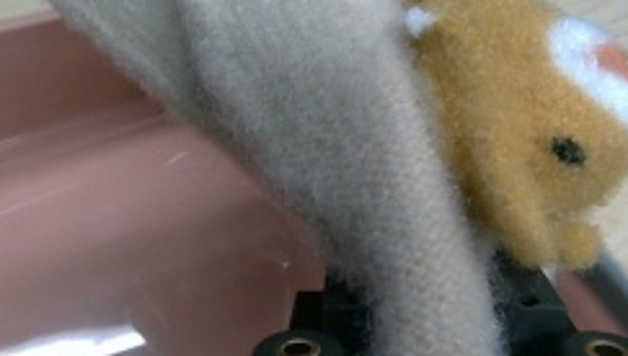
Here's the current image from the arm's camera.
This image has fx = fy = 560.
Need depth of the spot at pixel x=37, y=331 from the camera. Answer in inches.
Approx. 7.8 inches
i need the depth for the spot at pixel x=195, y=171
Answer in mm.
Approx. 244 millimeters
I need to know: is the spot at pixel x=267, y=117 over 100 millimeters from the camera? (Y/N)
N
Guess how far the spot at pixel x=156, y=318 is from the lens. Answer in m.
Approx. 0.207 meters
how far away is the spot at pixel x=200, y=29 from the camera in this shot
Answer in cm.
Approx. 8.9 centimeters
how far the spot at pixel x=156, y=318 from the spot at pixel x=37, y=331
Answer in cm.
Approx. 3.9 centimeters
